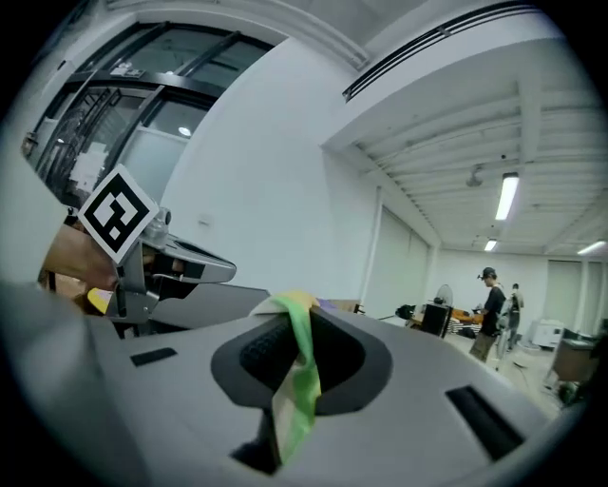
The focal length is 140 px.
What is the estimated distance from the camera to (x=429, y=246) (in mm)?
4039

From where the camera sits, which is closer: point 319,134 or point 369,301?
point 319,134

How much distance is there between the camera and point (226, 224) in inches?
40.65

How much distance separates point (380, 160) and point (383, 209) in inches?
37.93

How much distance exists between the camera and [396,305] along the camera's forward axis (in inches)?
116.52

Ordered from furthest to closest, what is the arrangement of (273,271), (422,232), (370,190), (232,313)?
(422,232), (370,190), (273,271), (232,313)

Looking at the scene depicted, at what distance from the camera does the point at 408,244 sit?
3.09 metres

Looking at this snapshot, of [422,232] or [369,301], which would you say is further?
[422,232]

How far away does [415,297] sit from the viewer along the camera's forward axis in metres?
3.65

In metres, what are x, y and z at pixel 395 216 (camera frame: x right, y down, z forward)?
(1.812, -0.428, 2.681)

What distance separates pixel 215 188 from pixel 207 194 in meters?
0.07

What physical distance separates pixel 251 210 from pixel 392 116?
1.41 meters

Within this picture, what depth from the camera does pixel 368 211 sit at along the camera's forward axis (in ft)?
6.32

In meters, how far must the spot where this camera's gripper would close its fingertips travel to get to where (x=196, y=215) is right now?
1.17

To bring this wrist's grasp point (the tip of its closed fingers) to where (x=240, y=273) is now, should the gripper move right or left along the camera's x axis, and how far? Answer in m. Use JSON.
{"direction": "left", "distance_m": 0.536}

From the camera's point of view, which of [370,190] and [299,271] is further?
[370,190]

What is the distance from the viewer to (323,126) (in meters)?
1.49

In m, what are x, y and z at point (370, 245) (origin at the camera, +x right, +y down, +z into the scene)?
(0.892, 0.124, 1.960)

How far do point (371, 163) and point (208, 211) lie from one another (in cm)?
202.6

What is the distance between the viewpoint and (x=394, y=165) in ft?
5.70

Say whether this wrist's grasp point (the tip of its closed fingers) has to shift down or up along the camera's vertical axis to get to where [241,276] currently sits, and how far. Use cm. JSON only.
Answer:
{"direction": "down", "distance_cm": 26.7}

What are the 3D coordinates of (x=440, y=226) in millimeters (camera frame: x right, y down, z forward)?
(3595, -280, 3078)

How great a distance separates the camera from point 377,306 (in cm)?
247.9

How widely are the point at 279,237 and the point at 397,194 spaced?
7.121 feet

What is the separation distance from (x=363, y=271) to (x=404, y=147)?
1.69 meters

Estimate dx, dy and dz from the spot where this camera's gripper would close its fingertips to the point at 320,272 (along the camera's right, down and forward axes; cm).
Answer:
(14.6, 32.4, 140.3)

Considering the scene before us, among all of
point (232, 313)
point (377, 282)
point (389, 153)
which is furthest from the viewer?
point (377, 282)
